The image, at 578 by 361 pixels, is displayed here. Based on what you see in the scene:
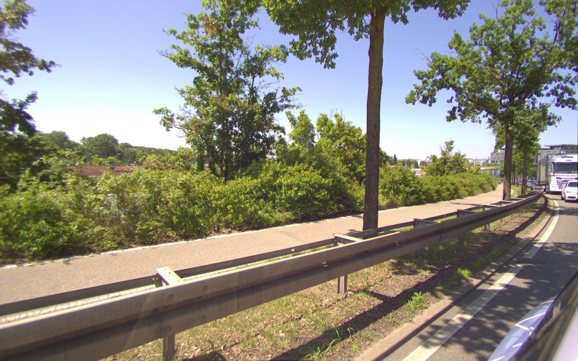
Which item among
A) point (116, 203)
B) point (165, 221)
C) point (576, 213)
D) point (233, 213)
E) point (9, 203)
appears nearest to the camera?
point (9, 203)

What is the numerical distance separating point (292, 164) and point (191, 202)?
12.1 feet

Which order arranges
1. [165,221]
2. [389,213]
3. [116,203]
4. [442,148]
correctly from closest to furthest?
[116,203], [165,221], [389,213], [442,148]

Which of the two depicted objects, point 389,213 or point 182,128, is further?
point 389,213

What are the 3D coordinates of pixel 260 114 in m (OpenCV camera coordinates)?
(-0.69, -1.70, 8.48)

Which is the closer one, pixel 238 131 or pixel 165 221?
pixel 165 221

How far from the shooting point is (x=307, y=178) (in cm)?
847

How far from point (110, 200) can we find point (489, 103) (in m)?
14.6

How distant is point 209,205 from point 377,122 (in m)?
4.20

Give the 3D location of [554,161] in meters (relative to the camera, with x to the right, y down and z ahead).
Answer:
(27.41, -1.56, 30.36)

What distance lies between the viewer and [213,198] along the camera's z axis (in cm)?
697

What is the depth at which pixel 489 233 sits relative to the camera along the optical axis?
704 centimetres

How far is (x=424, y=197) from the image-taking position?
13947mm

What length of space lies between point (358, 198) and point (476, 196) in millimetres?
14011

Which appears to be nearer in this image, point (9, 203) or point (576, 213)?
point (9, 203)

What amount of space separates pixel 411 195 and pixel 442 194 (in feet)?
13.4

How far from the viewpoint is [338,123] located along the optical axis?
13158 mm

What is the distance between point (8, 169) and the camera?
928cm

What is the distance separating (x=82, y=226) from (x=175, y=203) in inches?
60.6

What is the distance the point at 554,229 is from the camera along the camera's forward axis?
329 inches

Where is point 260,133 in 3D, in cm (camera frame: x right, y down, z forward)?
(-82, -142, 1007)

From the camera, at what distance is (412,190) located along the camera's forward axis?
13.5 meters

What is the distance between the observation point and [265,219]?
7255 millimetres
